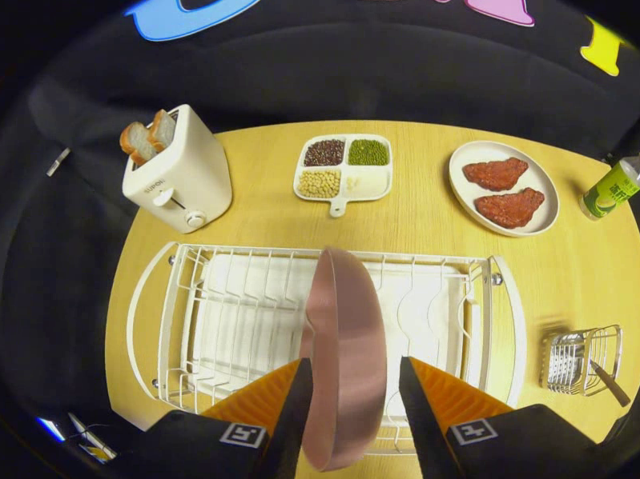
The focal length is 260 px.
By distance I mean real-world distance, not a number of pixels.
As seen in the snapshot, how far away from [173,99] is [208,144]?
0.910ft

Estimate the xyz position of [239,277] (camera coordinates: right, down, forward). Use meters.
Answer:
(-0.115, 0.060, 0.356)

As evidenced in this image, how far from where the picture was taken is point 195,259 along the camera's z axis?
380mm

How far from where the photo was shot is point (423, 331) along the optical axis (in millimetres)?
278

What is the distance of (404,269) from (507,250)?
0.526ft

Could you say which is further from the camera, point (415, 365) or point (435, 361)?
point (435, 361)

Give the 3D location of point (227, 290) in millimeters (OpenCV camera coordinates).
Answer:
(-132, 80, 350)

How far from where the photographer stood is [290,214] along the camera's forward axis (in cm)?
39.7

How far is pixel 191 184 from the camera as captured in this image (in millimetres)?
325

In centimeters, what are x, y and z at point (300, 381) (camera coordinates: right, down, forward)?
(-1.2, 8.1, 11.4)

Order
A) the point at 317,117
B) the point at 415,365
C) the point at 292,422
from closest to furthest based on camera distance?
the point at 292,422 < the point at 415,365 < the point at 317,117

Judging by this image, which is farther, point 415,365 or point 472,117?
point 472,117

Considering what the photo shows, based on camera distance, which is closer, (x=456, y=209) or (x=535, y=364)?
(x=535, y=364)

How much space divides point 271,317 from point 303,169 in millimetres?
272

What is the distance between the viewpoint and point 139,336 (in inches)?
14.02

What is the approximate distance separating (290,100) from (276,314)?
0.492 m

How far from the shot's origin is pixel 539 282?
271 mm

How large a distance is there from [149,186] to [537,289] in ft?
1.800

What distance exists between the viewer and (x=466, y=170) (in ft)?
1.204

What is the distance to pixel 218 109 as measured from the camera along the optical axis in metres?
0.515

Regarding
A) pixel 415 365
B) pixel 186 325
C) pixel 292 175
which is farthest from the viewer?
pixel 292 175

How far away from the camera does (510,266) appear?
0.963 feet

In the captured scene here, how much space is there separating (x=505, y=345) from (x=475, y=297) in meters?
0.090
